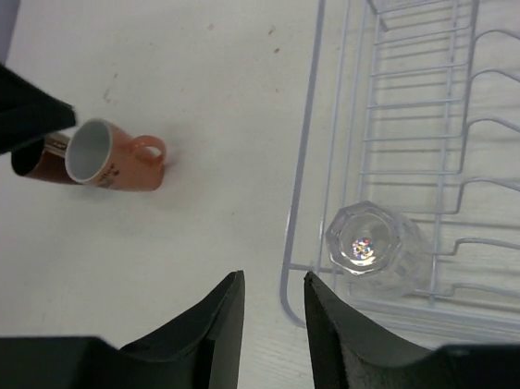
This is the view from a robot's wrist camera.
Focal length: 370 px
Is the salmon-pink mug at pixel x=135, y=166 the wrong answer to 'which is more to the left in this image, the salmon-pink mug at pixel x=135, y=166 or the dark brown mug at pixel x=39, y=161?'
Yes

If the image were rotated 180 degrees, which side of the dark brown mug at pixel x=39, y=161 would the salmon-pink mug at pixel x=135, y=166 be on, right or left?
Left

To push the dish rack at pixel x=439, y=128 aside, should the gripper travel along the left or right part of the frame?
Right

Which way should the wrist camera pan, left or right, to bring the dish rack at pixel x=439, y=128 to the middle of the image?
Right

